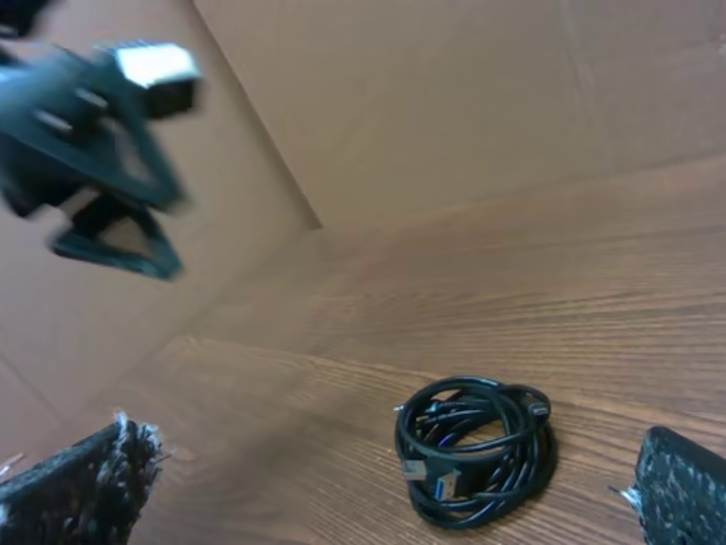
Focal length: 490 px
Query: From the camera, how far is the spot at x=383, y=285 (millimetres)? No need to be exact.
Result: It's 674 millimetres away.
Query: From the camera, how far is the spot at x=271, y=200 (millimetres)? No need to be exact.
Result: I'd say 1114 millimetres.
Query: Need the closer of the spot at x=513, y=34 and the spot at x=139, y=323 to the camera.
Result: That would be the spot at x=513, y=34.
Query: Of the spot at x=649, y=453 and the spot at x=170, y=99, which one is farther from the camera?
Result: My answer is the spot at x=170, y=99.
